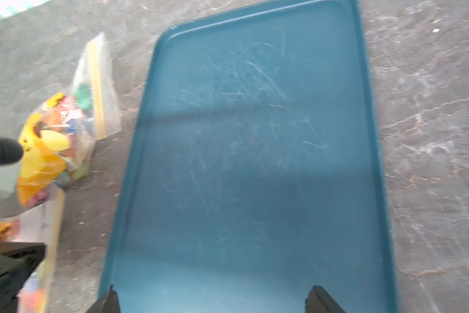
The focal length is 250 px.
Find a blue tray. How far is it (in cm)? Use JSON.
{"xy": [253, 216], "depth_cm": 24.8}
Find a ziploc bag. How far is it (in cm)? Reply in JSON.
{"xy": [75, 120], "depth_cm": 32.3}
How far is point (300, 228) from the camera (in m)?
0.23
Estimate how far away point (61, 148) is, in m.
0.33
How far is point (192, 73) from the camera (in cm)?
34.8
